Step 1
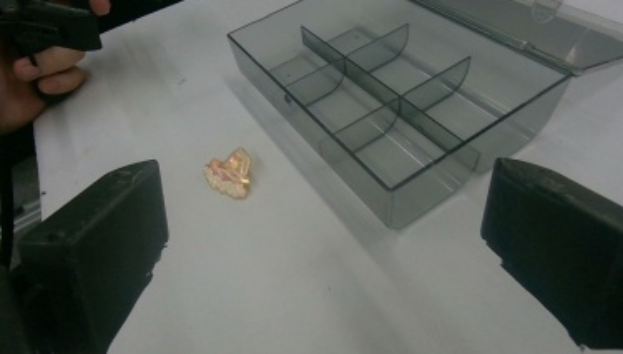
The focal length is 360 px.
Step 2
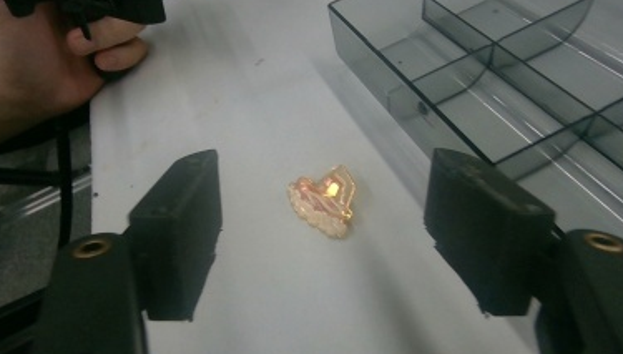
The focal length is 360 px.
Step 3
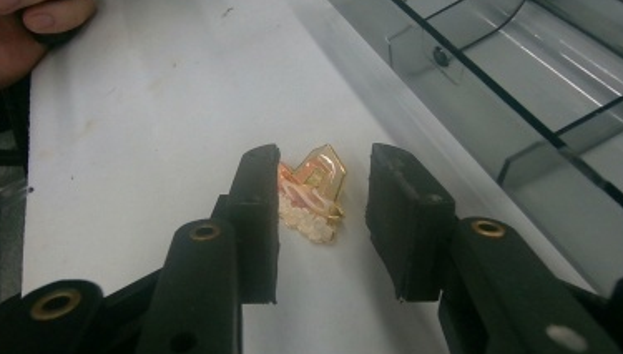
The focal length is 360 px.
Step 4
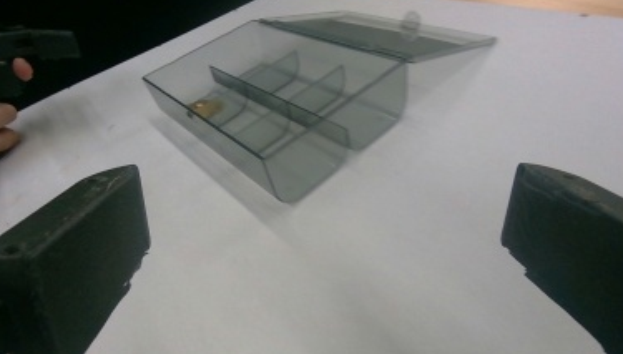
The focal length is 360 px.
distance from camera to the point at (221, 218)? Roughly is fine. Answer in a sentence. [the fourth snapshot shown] Seen from the camera, the point at (221, 218) lies at a depth of 9 inches.
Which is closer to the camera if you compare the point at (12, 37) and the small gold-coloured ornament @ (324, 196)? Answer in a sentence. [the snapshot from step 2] Of the small gold-coloured ornament @ (324, 196) and the point at (12, 37), the one nearer the lens is the small gold-coloured ornament @ (324, 196).
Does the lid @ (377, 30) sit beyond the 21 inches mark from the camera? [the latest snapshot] no
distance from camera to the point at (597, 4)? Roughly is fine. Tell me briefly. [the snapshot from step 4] The point at (597, 4) is at a depth of 14 inches.
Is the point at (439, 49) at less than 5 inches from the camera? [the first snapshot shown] no
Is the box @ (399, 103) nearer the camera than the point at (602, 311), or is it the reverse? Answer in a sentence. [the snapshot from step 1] Out of the box @ (399, 103) and the point at (602, 311), closest to the camera is the point at (602, 311).
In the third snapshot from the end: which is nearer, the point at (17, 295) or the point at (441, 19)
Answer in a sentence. In the comparison between the point at (17, 295) and the point at (441, 19), the closer to the camera is the point at (441, 19).
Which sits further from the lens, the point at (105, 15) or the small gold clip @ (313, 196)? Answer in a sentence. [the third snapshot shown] Ranking the small gold clip @ (313, 196) and the point at (105, 15) by depth, the farther comes out as the point at (105, 15).
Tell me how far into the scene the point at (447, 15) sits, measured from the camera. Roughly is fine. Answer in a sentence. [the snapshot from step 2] From the lens, the point at (447, 15) is about 8 inches away.
